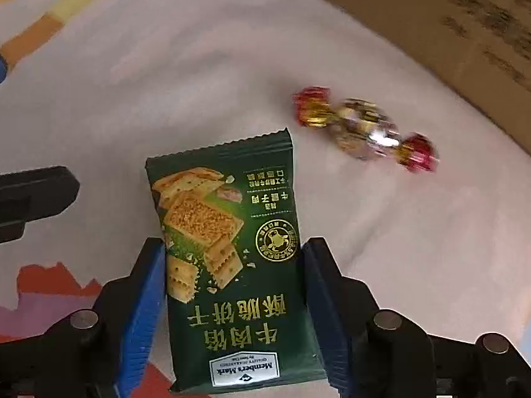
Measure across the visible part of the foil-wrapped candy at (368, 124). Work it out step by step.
True size ≈ 2.1 cm
Opposite edges: (351, 154), (378, 108)
Size in pixels = √((378 - 351)² + (154 - 108)²) = 53 px
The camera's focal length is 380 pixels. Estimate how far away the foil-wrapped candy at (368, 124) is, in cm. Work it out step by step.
Depth = focal length × true size / size in pixels = 380 × 2.1 / 53 = 15.1 cm
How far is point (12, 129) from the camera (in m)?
0.171
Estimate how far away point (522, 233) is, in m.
0.132
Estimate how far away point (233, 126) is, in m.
0.163
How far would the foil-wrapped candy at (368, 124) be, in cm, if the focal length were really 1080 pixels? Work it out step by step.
Depth = focal length × true size / size in pixels = 1080 × 2.1 / 53 = 42.8 cm
